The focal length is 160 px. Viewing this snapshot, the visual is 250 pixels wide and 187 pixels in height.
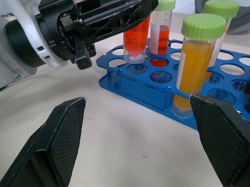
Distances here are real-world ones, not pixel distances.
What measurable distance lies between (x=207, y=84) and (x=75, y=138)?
173 mm

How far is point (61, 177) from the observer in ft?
0.214

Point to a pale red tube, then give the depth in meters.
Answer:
[159,33], 0.231 meters

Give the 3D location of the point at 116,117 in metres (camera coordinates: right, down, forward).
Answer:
(-0.011, 0.032, 0.212)

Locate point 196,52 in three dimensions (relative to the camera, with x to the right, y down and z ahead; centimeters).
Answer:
(6.7, -3.8, 15.1)

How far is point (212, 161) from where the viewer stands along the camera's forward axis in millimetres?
78

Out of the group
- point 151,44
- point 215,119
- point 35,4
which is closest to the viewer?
point 215,119

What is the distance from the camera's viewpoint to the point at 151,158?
0.164 metres

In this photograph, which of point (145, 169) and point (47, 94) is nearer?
point (145, 169)

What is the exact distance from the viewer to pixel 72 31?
143mm

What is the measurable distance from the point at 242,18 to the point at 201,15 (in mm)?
336

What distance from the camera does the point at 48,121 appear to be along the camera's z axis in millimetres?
68

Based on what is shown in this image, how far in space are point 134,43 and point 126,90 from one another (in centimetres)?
6.5

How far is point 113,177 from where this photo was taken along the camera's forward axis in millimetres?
151

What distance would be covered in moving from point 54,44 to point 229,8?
0.609ft

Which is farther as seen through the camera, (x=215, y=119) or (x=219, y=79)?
(x=219, y=79)

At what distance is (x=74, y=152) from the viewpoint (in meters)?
0.078

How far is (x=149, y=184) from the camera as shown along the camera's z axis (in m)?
0.145
